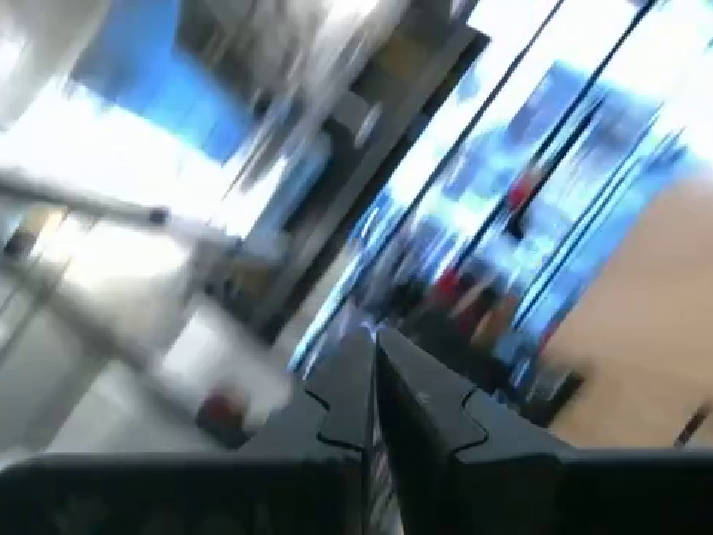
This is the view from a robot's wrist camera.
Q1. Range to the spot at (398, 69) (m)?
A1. around 3.28m

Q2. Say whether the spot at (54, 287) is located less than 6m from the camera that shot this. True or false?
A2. true

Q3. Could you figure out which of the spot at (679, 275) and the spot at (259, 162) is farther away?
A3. the spot at (259, 162)

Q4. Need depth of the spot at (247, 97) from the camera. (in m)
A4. around 3.06m

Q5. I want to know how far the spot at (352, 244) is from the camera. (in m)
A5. around 3.34m

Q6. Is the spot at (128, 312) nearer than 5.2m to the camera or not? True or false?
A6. true

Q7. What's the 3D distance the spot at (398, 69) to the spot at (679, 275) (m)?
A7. around 2.94m

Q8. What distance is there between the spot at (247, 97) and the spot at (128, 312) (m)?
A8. around 1.65m

